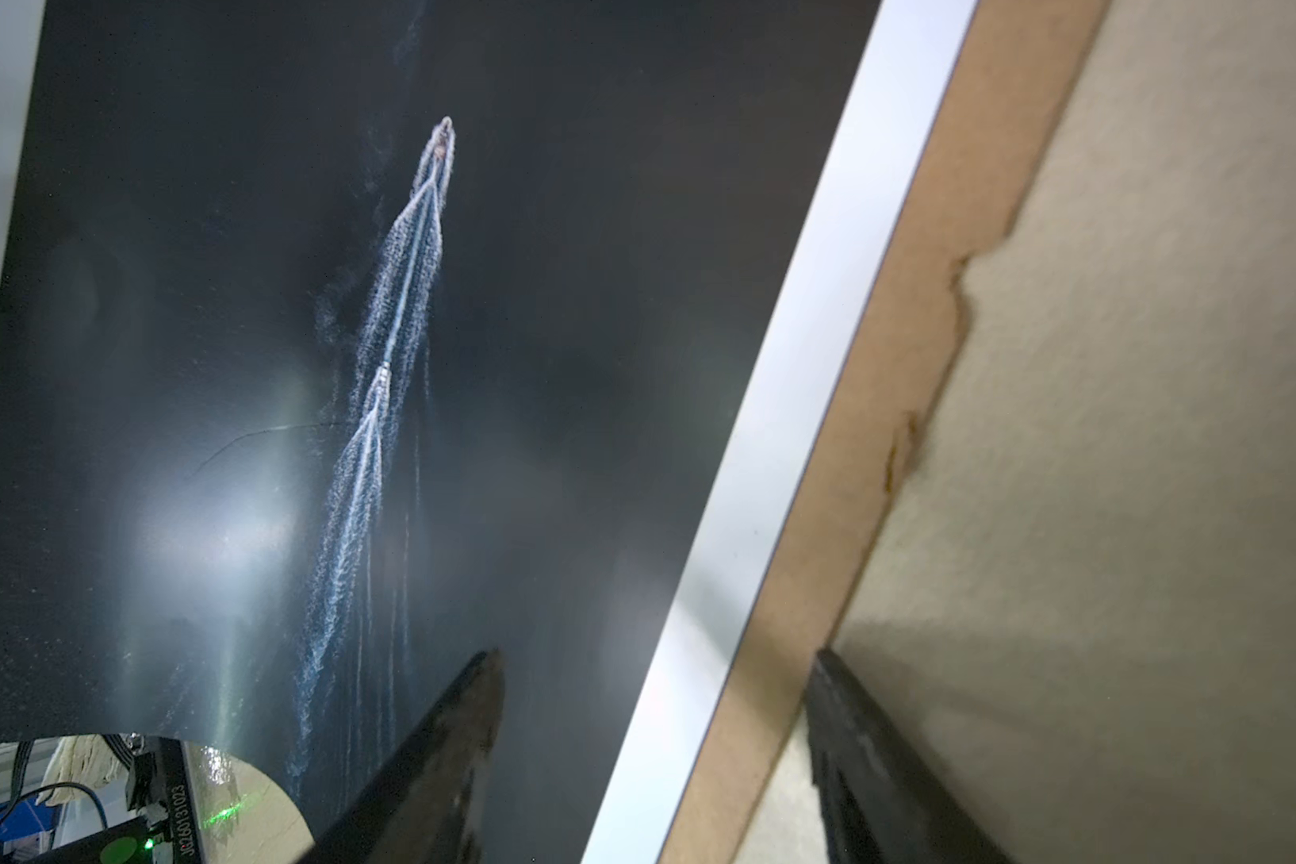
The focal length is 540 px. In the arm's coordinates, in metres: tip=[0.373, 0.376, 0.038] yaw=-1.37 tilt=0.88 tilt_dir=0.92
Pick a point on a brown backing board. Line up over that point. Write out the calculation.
Brown backing board: pixel (1041, 11)
Spot straight below the gripper: (704, 662)
Offset right in the picture ≈ 0.065 m
Offset up in the picture ≈ 0.100 m
Picture right, in the arm's axes = (cos(yaw), sin(yaw)) = (cos(-1.37), sin(-1.37)) = (0.199, -0.980)
Picture up, in the arm's axes = (-sin(yaw), cos(yaw)) = (0.980, 0.199)
Move = offset right × picture right + offset up × picture up = 0.065 × (0.199, -0.980) + 0.100 × (0.980, 0.199) = (0.111, -0.044) m
New position = tip + move = (0.373, 0.376) + (0.111, -0.044) = (0.484, 0.332) m
Distance to move = √(0.111² + (-0.044)²) = 0.119 m
Lined up before moving (within 0.02 m)? 0.119 ≥ 0.02, so no
